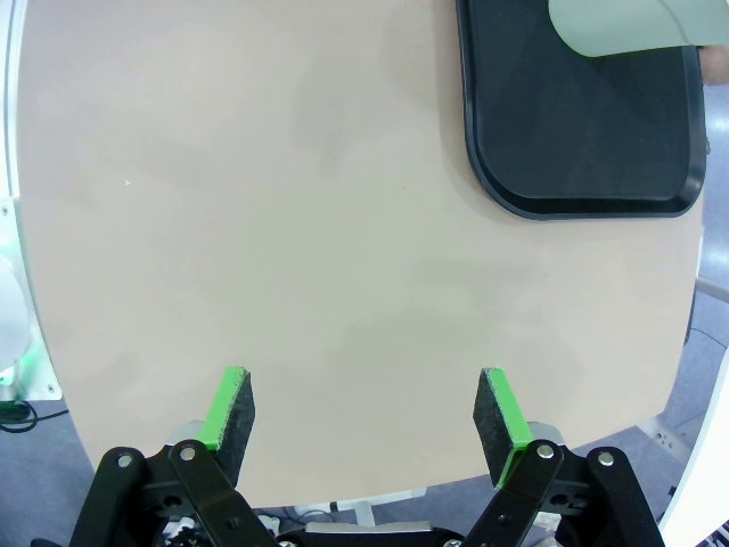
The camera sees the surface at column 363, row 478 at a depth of 33.7 cm.
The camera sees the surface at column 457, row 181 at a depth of 27.5 cm.
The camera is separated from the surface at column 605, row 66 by 25.8 cm.
